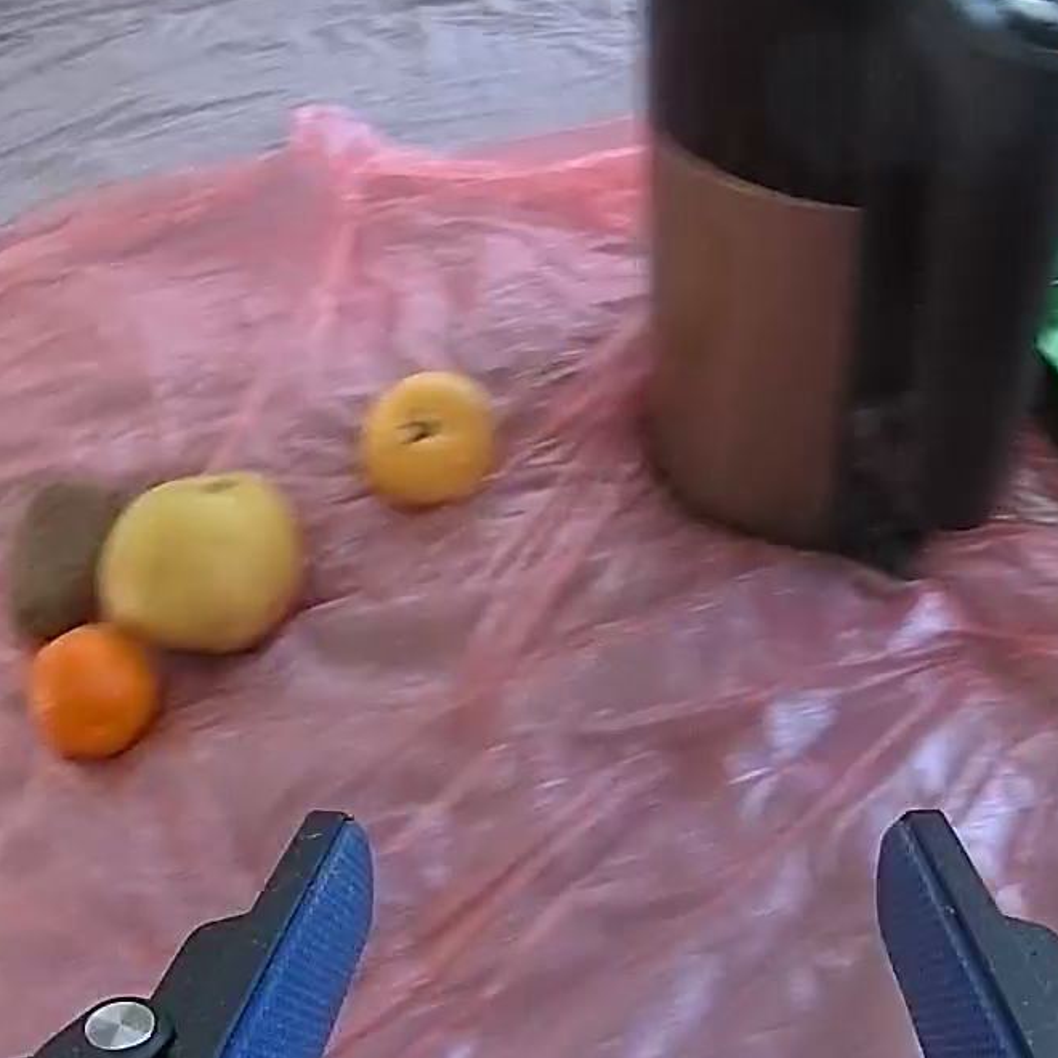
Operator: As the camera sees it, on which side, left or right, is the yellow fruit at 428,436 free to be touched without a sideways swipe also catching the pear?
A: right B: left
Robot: A
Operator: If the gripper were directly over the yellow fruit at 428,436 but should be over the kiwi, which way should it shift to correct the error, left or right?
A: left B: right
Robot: A
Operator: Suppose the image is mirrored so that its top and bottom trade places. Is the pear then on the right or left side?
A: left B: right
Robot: A
